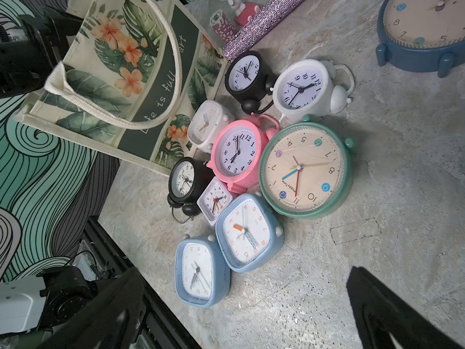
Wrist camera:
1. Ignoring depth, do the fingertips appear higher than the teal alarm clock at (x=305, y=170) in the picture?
no
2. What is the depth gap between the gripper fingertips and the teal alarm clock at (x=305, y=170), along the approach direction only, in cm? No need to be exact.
19 centimetres
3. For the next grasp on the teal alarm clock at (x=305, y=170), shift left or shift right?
right
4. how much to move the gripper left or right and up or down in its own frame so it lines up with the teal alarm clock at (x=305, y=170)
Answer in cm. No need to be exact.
9 centimetres right / 5 centimetres down
